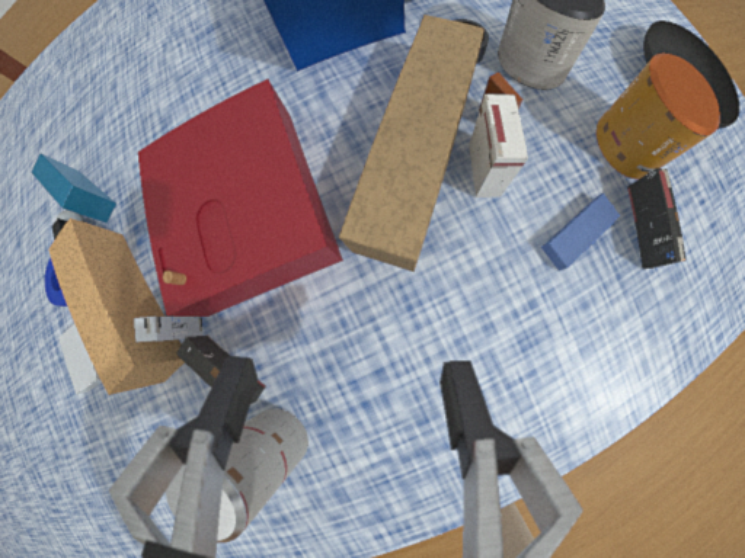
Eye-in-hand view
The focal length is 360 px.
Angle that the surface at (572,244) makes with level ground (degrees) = 0
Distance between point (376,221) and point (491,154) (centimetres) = 8.9
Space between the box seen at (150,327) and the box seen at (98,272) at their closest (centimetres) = 0.6
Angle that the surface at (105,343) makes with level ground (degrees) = 0
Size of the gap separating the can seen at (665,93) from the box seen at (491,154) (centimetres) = 10.7
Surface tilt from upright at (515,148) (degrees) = 89
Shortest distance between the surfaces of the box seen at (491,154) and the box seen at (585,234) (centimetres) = 5.4
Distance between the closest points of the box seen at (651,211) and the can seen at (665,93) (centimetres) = 0.6
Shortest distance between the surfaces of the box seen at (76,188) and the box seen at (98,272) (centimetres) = 3.1
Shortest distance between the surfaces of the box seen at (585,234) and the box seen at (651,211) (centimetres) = 2.8
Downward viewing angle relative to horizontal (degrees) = 82
